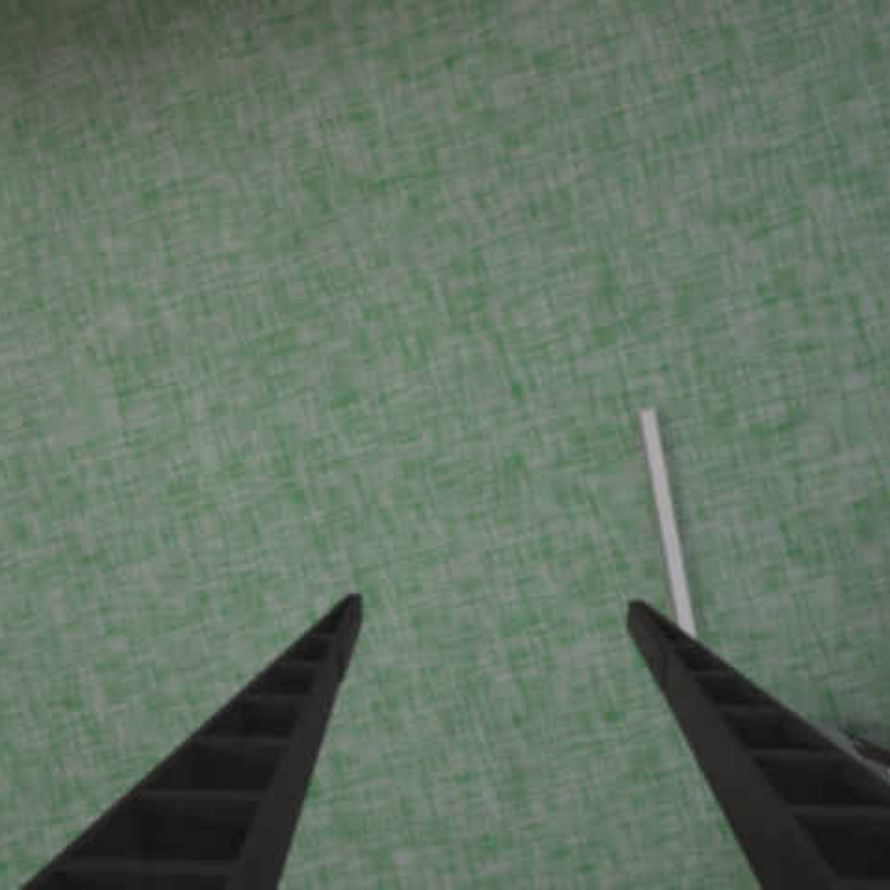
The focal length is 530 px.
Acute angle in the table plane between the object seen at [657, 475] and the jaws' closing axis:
78 degrees
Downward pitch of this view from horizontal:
85 degrees
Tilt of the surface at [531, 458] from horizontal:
0 degrees
